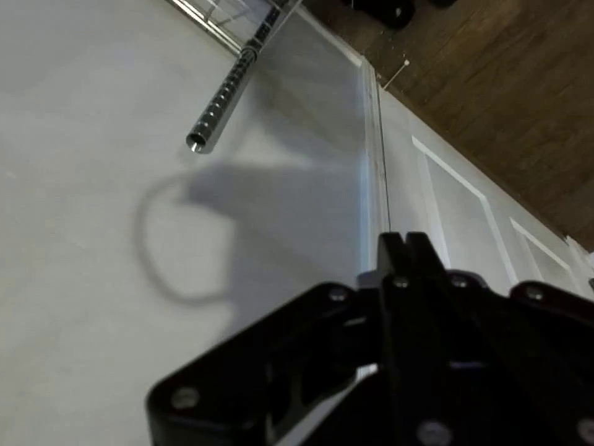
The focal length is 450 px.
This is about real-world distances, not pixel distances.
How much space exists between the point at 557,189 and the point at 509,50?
1.941 feet

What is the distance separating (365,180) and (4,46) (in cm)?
56.9

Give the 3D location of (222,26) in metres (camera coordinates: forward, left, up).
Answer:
(0.812, 0.130, 0.346)

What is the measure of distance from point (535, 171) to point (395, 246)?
1632 millimetres

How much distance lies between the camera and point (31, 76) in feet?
1.566

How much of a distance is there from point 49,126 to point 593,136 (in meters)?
1.569

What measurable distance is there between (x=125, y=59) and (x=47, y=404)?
444mm

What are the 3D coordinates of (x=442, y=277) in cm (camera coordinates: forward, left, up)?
(12.8, -4.2, -1.6)

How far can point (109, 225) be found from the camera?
424 mm

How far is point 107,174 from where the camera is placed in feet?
1.511

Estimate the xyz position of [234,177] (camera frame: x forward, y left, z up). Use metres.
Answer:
(0.595, 0.080, 0.059)

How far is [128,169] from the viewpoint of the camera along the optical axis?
1.588 ft

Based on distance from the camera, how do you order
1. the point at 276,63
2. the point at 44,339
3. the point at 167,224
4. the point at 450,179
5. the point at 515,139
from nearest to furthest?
1. the point at 44,339
2. the point at 167,224
3. the point at 276,63
4. the point at 450,179
5. the point at 515,139

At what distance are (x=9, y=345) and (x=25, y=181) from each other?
0.492ft

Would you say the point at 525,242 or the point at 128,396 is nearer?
the point at 128,396

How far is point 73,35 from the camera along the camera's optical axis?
22.05 inches

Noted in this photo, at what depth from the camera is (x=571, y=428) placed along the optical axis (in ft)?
0.223

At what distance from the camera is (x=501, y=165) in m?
1.550

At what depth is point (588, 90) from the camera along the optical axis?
1333 millimetres

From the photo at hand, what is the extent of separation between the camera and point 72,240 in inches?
15.35

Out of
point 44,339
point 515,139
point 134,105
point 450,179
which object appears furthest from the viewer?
point 515,139

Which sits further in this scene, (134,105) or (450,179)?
(450,179)

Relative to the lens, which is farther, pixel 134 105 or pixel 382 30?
pixel 382 30
